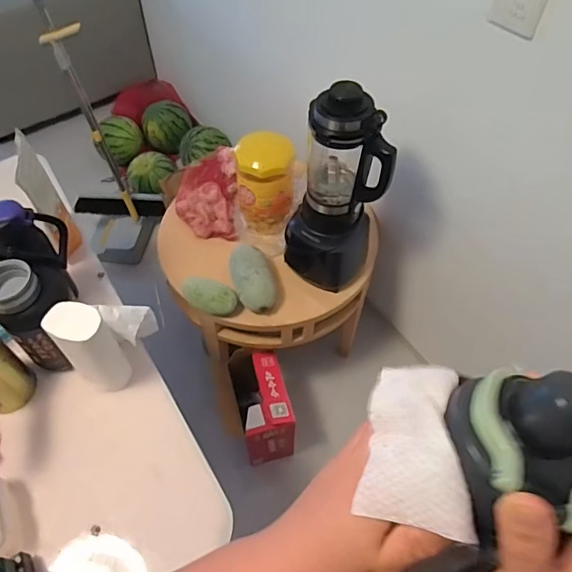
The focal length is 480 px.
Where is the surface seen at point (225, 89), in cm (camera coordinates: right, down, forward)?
(-32.7, -105.8, 254.7)

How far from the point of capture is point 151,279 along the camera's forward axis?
1.837 m

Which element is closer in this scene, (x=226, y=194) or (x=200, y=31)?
(x=226, y=194)

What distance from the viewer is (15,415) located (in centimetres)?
72.4

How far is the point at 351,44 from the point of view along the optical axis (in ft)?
7.572

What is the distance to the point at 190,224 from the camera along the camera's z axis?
50.51 inches

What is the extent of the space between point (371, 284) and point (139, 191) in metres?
0.977

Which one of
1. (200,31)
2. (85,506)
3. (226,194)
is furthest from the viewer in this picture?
(200,31)

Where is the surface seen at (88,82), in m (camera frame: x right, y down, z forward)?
(-0.908, -0.935, 2.135)

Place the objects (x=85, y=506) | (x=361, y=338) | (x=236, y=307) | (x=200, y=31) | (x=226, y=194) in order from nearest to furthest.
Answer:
1. (x=85, y=506)
2. (x=236, y=307)
3. (x=226, y=194)
4. (x=361, y=338)
5. (x=200, y=31)

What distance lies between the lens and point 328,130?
0.873 metres

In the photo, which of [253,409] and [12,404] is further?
[253,409]

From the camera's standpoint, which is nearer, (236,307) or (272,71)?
(236,307)

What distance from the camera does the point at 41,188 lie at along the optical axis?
80.5 cm

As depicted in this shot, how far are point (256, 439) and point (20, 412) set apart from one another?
23.11 inches

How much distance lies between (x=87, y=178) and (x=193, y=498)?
188.4 cm

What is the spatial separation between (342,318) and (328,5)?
170.6cm

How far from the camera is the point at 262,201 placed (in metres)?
1.212

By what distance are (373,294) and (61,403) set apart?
1.040 m

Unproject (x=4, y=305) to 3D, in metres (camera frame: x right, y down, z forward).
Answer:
(-0.386, 0.027, 0.633)

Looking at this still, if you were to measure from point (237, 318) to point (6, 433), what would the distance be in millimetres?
561

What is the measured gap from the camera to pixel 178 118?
2110 millimetres

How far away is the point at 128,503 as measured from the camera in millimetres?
674
